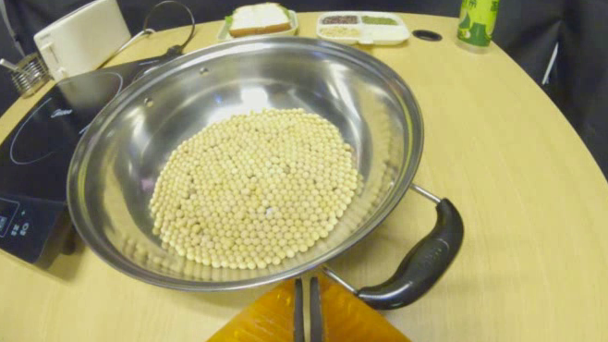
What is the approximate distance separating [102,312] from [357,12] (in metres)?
0.662

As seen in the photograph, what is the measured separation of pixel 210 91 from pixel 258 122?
0.223ft

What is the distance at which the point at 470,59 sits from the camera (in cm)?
39.0

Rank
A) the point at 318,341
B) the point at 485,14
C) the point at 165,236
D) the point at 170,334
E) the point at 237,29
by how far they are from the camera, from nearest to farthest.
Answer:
the point at 318,341 < the point at 170,334 < the point at 165,236 < the point at 485,14 < the point at 237,29

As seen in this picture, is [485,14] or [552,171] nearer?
[552,171]

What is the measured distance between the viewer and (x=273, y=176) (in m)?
0.239

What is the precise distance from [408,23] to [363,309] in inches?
23.60

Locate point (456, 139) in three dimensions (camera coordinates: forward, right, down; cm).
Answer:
(27.4, 15.5, -3.6)

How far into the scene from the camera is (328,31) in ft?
1.518

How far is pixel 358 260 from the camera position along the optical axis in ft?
0.659

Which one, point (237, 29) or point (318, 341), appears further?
point (237, 29)

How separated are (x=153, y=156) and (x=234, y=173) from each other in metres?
0.087

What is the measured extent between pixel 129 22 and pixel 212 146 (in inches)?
28.67

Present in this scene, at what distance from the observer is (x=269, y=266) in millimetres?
187

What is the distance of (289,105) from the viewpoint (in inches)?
11.31

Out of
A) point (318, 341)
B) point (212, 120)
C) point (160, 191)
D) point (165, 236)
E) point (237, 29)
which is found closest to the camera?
point (318, 341)

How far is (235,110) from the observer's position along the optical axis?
0.293 m

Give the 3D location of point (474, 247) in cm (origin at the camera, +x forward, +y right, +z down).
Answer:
(19.3, 13.0, 6.6)

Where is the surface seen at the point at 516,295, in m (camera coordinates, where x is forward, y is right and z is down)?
(0.159, 0.156, 0.104)

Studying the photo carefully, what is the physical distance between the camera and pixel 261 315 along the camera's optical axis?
0.109 metres

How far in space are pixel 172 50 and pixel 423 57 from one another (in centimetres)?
43.4

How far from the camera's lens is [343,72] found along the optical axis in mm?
255

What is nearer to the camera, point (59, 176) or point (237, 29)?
point (59, 176)
